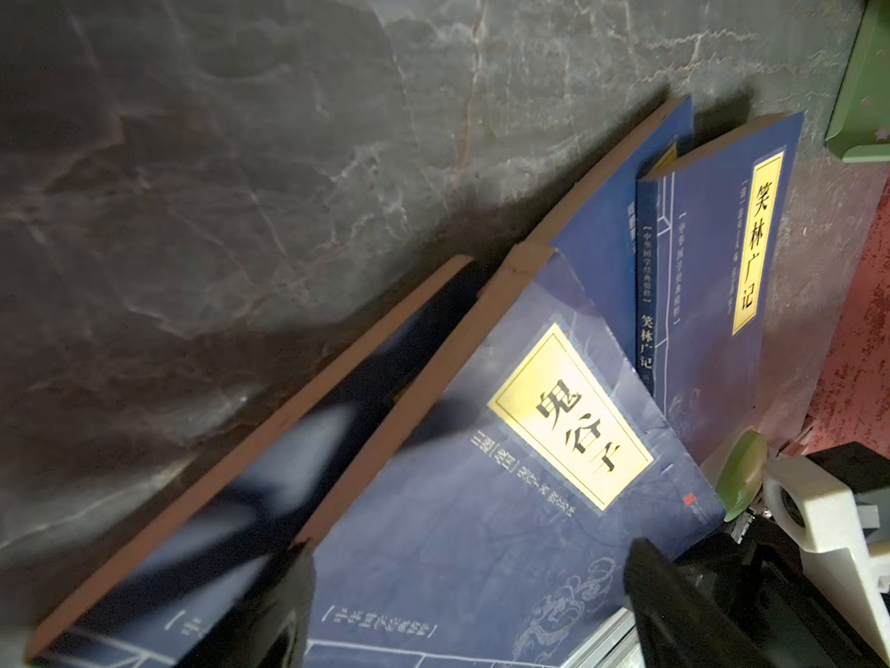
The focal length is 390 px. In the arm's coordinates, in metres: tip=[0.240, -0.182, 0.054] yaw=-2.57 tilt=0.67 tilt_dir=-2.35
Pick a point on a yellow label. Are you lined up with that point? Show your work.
Yellow label: at (553, 402)
Where the gripper would land, going straight down: (425, 506)
Error right in the picture: about 0.044 m
Error up in the picture: about 0.020 m
Picture right, in the arm's axes = (cos(yaw), sin(yaw)) = (cos(-2.57), sin(-2.57)) = (-0.841, -0.541)
Picture up, in the arm's axes = (-sin(yaw), cos(yaw)) = (0.541, -0.841)
Move = error right * picture right + error up * picture up = 0.044 * (-0.841, -0.541) + 0.020 * (0.541, -0.841) = (-0.026, -0.041) m
New position = tip + move = (0.240, -0.182) + (-0.026, -0.041) = (0.214, -0.223) m
Length of the move = sqrt((-0.026)^2 + (-0.041)^2) = 0.049 m
Lined up (within 0.02 m)? 0.049 >= 0.02, so no
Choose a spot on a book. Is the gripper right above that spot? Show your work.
Book: at (141, 612)
Where the gripper would land, going straight down: (425, 506)
Error right in the picture: about -0.065 m
Error up in the picture: about -0.002 m
Picture right, in the arm's axes = (cos(yaw), sin(yaw)) = (cos(-2.57), sin(-2.57)) = (-0.841, -0.541)
Picture up, in the arm's axes = (-sin(yaw), cos(yaw)) = (0.541, -0.841)
Move = error right * picture right + error up * picture up = -0.065 * (-0.841, -0.541) + (-0.002) * (0.541, -0.841) = (0.054, 0.037) m
New position = tip + move = (0.240, -0.182) + (0.054, 0.037) = (0.294, -0.145) m
Length of the move = sqrt(0.054^2 + 0.037^2) = 0.065 m
Lined up (within 0.02 m)? 0.065 >= 0.02, so no
